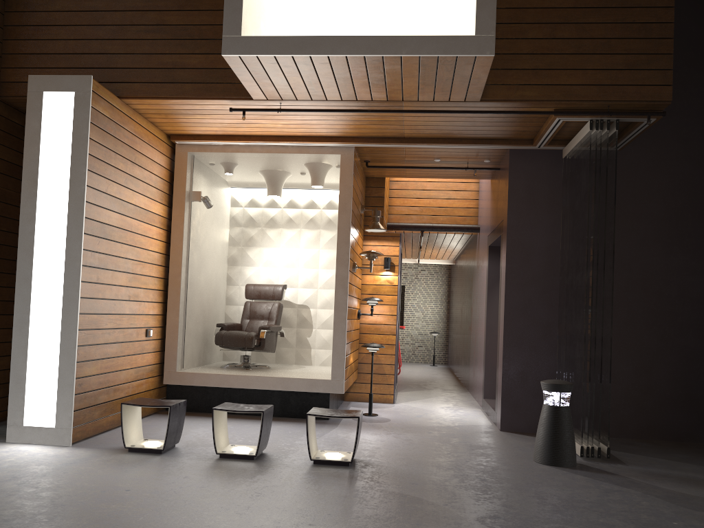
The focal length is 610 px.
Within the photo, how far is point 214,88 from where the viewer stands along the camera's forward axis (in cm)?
550

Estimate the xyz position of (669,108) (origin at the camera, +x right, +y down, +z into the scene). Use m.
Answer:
(3.37, -1.98, 6.47)

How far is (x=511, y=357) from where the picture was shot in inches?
257

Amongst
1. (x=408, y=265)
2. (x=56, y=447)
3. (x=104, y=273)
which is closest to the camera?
(x=56, y=447)

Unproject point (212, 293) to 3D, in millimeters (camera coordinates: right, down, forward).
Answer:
(-1795, -16, 7852)

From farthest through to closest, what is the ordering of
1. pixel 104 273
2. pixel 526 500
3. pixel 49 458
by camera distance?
pixel 104 273, pixel 49 458, pixel 526 500

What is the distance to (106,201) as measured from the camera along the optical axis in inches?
214

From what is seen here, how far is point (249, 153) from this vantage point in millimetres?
6776

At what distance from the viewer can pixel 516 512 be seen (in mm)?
3745

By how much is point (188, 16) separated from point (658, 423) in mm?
6138

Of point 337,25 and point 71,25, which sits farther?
point 337,25

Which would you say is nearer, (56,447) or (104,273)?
(56,447)

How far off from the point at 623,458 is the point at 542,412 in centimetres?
96

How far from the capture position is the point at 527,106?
5352 mm

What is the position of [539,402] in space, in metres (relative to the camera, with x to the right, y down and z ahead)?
(1.99, 1.15, 6.48)

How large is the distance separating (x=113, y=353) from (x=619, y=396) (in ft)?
16.8

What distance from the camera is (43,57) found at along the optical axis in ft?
18.6

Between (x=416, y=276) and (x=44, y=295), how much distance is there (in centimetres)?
1179

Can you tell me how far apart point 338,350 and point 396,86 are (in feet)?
9.28

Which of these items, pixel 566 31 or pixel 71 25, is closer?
pixel 566 31

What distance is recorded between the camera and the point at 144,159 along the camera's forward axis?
6.15 m

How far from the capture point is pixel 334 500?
3.84 metres

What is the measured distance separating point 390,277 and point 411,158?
1735 mm
